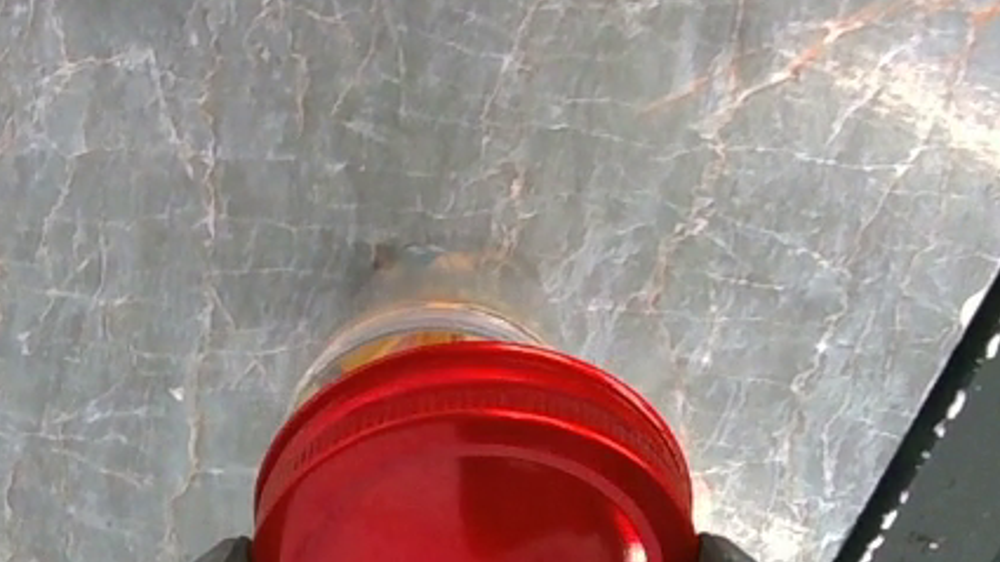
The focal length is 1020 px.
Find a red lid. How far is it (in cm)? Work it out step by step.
Position in the image: (476, 497)
Edge pixels: (257, 531), (692, 531)
Apparent span = 692 - 257 = 435 px
True span ≈ 5.7 cm
Depth = focal length × true span / apparent span = 1020 × 5.7 / 435 = 13.4 cm
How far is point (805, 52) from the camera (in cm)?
28.3
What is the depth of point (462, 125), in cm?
28.9
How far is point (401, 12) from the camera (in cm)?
28.0
